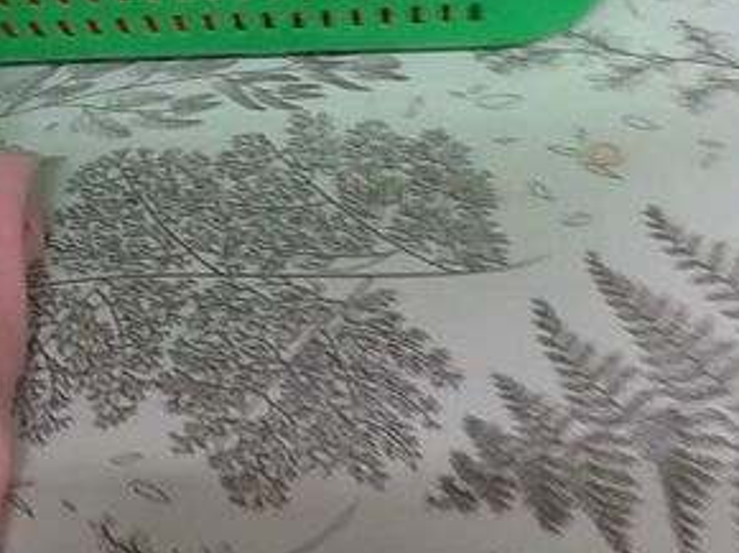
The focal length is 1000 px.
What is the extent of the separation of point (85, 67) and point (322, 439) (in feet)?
0.443

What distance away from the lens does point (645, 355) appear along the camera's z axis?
8.11 inches

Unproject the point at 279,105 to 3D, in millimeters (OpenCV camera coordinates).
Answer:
(-23, -44, 262)

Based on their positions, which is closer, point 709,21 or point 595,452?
point 595,452

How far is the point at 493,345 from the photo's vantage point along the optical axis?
0.693 feet

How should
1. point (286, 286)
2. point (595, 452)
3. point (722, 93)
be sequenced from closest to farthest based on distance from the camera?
point (595, 452) < point (286, 286) < point (722, 93)

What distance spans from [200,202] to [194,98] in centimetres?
3.7

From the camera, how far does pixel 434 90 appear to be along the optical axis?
10.24 inches

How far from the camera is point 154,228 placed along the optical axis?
0.787 ft

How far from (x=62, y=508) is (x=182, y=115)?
11.0 centimetres

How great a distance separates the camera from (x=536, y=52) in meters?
0.265

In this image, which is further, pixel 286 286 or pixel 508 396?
pixel 286 286

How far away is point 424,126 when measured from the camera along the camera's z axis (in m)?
0.253

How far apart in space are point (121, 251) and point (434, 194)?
0.075 metres

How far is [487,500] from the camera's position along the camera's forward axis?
190 mm

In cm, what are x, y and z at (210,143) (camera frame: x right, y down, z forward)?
(-4.0, -3.3, 25.6)

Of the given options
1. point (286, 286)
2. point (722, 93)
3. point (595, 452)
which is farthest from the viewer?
point (722, 93)

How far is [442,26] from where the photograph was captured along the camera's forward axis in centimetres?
25.5

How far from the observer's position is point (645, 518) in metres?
0.184

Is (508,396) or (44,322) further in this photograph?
(44,322)

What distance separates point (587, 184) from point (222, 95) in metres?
0.098

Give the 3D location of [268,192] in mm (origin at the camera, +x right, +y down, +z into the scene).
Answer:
(-24, -20, 244)

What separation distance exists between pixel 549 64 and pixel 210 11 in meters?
0.087
